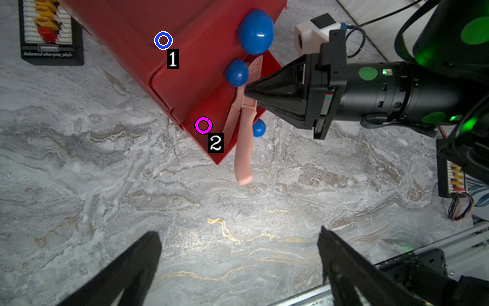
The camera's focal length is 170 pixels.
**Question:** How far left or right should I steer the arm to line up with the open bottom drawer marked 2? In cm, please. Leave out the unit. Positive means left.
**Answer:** 6.8

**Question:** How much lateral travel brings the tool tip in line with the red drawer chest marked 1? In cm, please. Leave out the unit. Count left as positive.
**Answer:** 4.9

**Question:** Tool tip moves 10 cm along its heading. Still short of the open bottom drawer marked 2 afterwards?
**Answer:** Yes

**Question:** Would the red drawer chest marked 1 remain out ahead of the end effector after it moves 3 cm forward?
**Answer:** Yes

